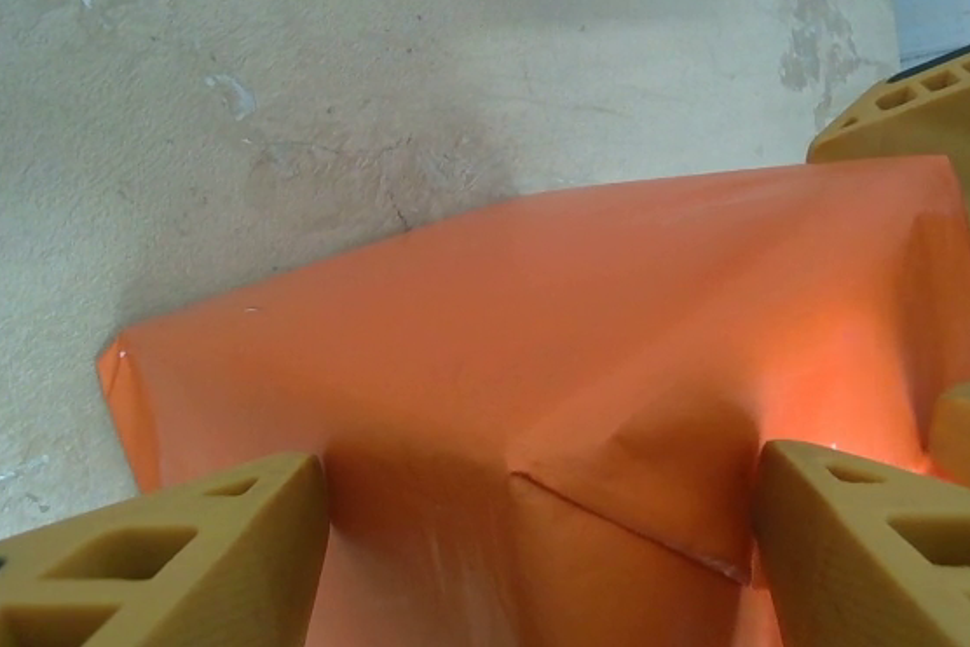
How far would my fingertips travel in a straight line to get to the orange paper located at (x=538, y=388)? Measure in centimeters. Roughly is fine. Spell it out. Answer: Two centimetres.
